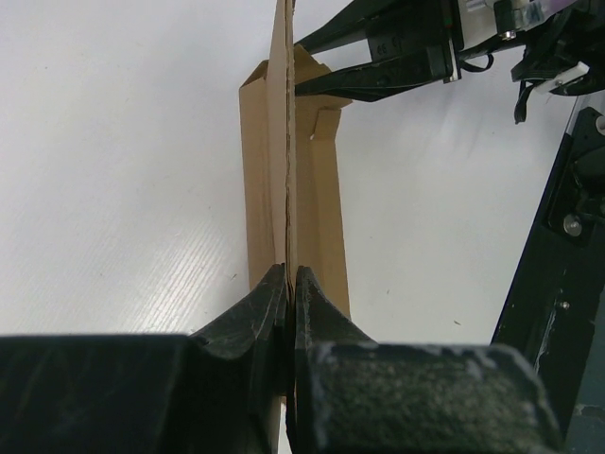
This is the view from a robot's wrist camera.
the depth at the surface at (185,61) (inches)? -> Close to 15.6 in.
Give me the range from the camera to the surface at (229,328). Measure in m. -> About 0.083 m.
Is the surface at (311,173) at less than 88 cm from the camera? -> Yep
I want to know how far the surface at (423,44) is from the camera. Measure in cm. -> I'd say 25.0 cm.
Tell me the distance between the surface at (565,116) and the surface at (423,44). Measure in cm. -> Straight line: 39.3 cm.
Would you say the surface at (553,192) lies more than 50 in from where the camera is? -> Nope
